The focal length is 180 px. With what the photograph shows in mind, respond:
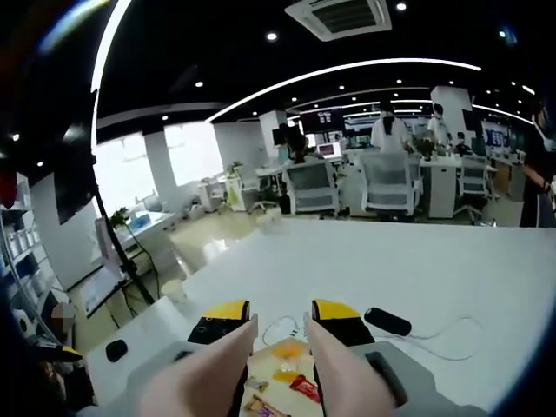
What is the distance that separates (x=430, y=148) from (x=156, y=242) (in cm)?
400.3

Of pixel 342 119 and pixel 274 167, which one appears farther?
pixel 274 167

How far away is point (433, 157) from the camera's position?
1.882m

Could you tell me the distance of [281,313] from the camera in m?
0.420

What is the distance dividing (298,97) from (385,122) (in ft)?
13.228

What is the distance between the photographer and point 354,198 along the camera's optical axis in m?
1.941

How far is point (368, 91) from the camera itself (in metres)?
3.900

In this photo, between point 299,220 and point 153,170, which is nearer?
point 299,220

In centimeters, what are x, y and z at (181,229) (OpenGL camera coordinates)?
(-221.8, -31.8, -365.9)

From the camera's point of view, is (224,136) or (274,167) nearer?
(274,167)

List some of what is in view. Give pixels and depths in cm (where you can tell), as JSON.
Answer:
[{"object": "red bar", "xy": [304, 387]}, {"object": "container", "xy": [276, 365], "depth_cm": 27.4}]

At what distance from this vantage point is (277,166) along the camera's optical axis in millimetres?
4020

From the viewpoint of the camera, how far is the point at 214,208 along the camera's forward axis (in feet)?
14.173

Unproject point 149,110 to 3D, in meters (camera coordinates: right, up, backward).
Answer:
(-2.713, 2.171, -2.615)

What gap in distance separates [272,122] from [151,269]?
16.737 feet

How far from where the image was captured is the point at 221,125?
4.949 metres

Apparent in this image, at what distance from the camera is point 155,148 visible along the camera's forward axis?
366.5 cm

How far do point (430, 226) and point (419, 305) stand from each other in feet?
1.436
